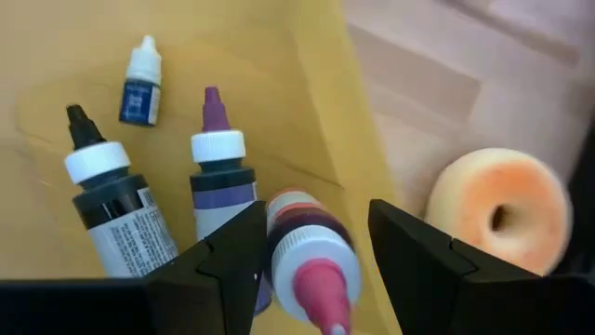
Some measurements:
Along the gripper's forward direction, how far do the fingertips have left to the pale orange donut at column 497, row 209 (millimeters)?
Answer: 72mm.
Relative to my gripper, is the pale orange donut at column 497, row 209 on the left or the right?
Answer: Right.
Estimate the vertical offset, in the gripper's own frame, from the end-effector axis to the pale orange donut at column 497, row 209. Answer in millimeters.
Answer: 35mm down.
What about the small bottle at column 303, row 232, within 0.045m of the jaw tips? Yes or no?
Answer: Yes.
